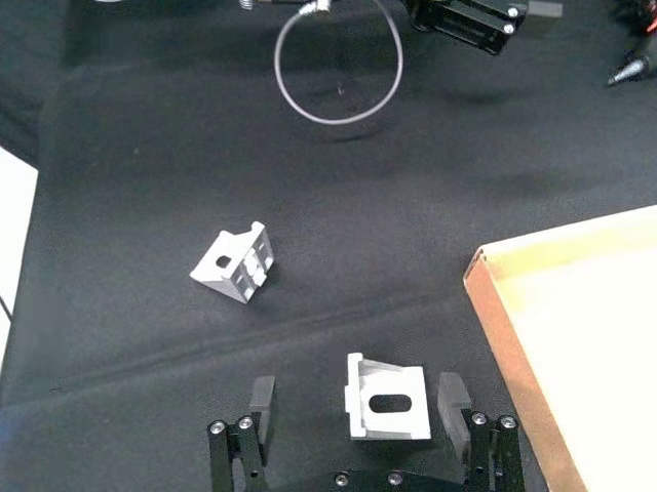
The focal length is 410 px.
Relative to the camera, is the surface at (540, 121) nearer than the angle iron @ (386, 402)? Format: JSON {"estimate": false}
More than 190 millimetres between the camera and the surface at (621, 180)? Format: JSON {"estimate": true}
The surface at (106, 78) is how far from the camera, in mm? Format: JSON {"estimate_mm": 345}
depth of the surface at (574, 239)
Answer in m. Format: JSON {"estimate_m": 0.222}
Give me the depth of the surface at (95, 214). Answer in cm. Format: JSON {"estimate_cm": 27.8}
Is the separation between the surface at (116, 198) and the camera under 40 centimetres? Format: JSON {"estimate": true}
